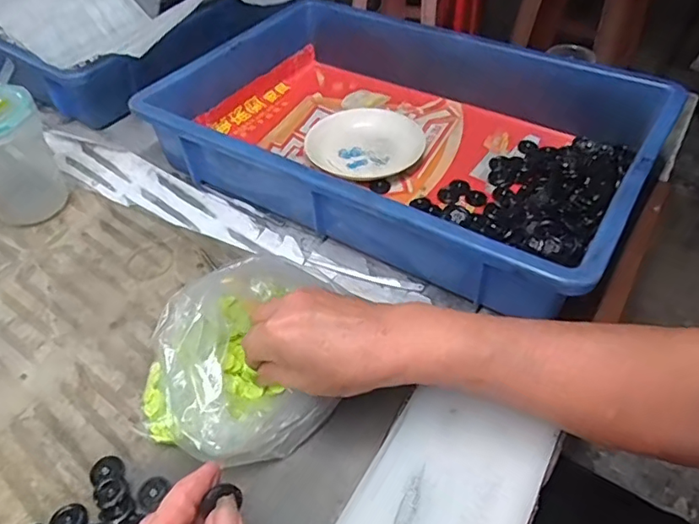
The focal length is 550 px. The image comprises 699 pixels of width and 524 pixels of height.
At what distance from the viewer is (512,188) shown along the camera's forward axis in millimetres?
508

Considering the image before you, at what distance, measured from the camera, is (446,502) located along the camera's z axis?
0.319 meters

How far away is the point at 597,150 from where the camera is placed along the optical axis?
0.536 m

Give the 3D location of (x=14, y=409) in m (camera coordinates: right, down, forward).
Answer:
(-0.230, 0.102, 0.373)

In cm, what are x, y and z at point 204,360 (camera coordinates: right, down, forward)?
(-8.8, 6.0, 33.0)

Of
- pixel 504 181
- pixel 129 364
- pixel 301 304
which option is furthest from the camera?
pixel 504 181

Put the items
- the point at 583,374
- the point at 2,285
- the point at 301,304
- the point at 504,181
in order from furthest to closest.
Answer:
the point at 504,181
the point at 2,285
the point at 301,304
the point at 583,374

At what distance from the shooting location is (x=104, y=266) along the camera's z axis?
0.464m

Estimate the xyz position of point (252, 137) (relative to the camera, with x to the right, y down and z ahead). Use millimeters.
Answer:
(-105, -136, 596)

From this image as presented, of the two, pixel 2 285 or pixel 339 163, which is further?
pixel 339 163

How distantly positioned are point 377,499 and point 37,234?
37.9cm

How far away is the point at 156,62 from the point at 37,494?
0.452 m

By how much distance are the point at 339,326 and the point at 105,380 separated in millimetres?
191

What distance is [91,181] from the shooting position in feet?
1.762

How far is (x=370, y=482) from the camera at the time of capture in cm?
33.0

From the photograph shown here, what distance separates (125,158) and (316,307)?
33.8 cm

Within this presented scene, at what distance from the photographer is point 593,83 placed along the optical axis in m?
0.541

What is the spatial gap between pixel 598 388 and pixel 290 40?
571 millimetres

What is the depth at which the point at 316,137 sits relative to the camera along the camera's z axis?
0.547m

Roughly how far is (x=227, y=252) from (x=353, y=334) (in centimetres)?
20.1

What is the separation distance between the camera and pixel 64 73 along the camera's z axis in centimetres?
53.4

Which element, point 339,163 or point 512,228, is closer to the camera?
point 512,228

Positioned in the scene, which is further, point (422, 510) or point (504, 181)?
point (504, 181)
